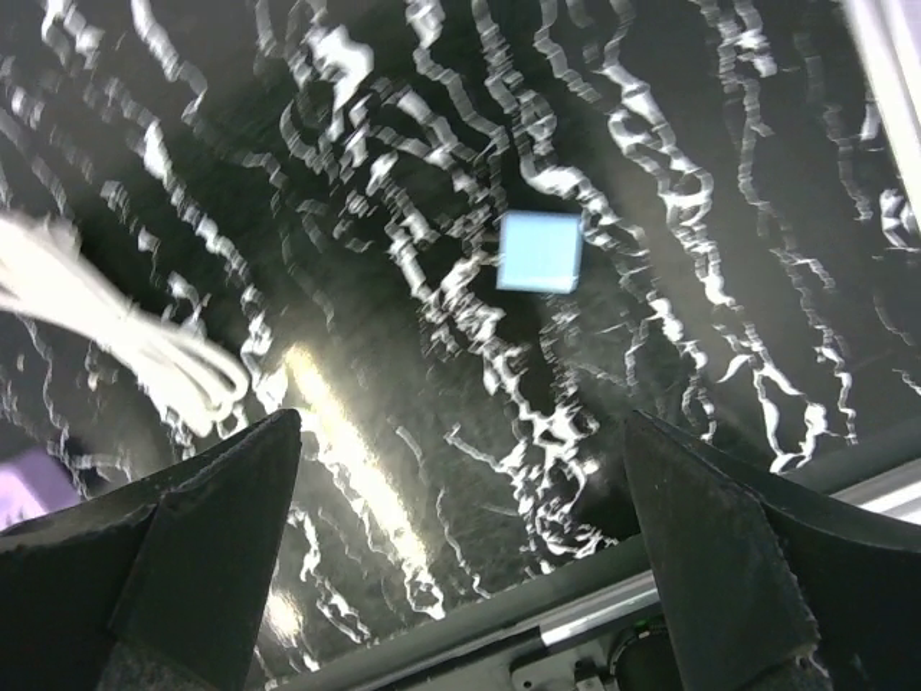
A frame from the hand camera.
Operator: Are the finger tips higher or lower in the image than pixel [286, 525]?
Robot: Higher.
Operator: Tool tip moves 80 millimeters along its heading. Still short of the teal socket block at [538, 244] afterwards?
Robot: Yes.
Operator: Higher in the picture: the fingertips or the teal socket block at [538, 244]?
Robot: The teal socket block at [538, 244].
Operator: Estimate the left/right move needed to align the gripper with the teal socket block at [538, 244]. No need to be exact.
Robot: Right by 4 centimeters.
